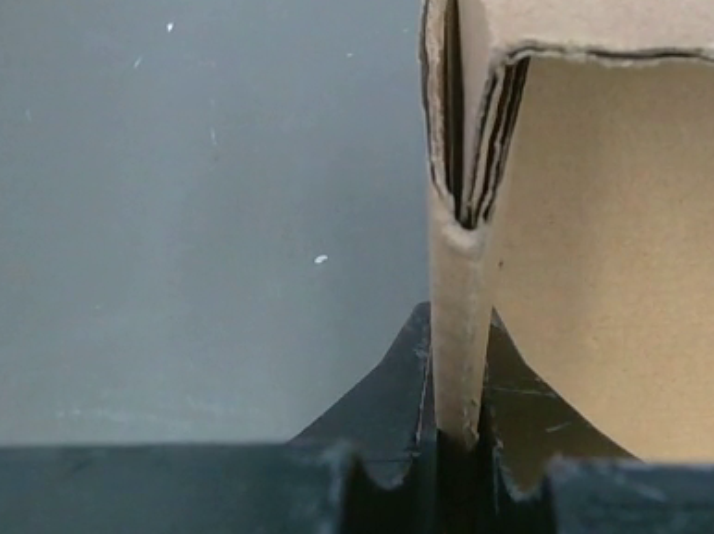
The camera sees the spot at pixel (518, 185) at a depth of 14.9 cm.
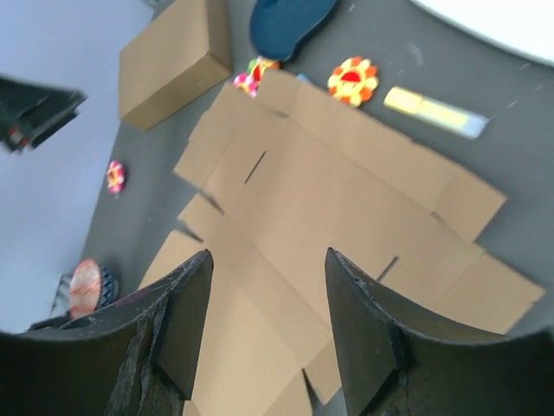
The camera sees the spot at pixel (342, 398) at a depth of 38.9 cm.
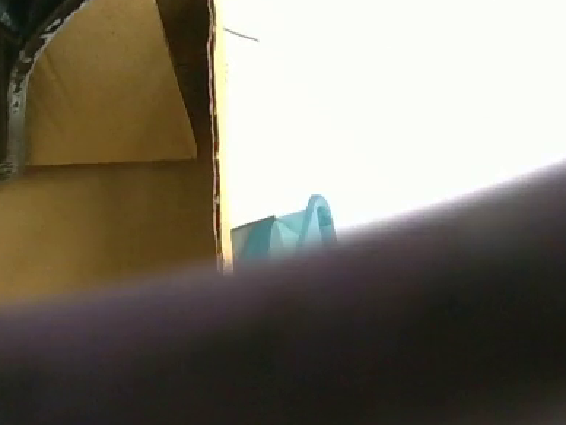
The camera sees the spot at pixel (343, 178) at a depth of 78.5 cm.
